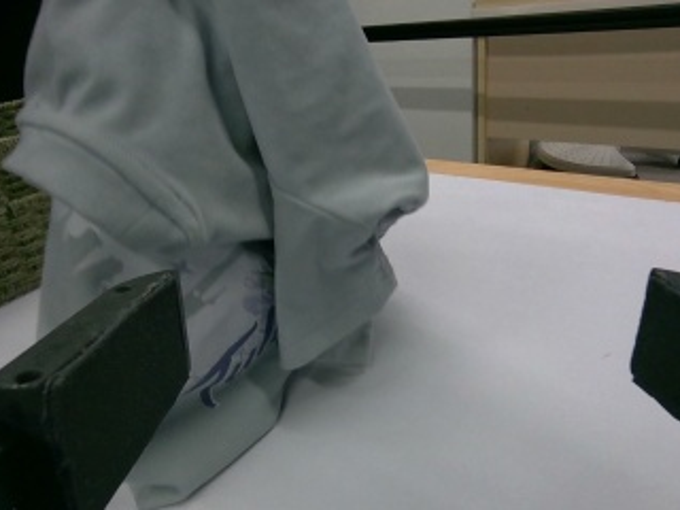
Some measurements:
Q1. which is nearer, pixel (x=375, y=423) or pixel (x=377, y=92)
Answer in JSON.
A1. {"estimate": "pixel (x=377, y=92)"}

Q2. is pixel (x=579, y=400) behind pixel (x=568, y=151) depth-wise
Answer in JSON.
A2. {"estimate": false}

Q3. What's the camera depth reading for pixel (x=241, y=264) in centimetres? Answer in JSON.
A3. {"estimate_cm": 22.0}

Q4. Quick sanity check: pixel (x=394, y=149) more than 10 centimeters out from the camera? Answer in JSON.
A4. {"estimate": true}

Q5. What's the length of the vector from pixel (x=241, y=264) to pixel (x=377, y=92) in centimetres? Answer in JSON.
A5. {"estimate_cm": 10.0}

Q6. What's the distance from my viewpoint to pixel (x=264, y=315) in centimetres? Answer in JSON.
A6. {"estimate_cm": 23.3}

